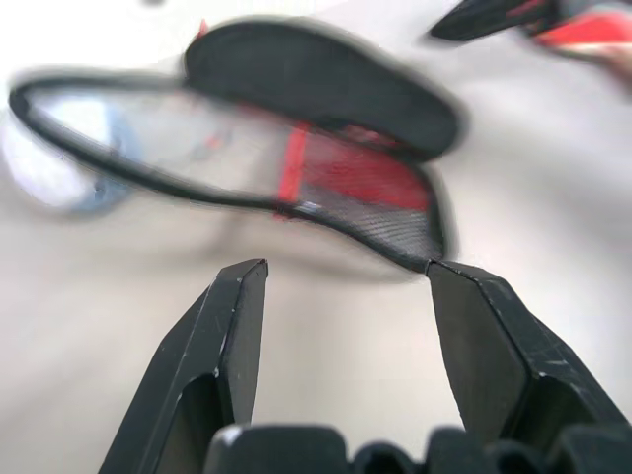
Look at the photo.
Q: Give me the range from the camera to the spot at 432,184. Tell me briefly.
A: 282 millimetres from the camera.
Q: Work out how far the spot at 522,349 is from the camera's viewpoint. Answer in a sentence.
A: The depth is 63 millimetres.
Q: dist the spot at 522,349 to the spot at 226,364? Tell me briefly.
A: About 48 millimetres, straight-line.
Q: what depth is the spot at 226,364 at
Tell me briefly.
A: Roughly 61 millimetres from the viewpoint.
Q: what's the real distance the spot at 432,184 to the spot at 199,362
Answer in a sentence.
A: It comes to 251 millimetres.
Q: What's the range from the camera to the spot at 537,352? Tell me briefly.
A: Roughly 63 millimetres.
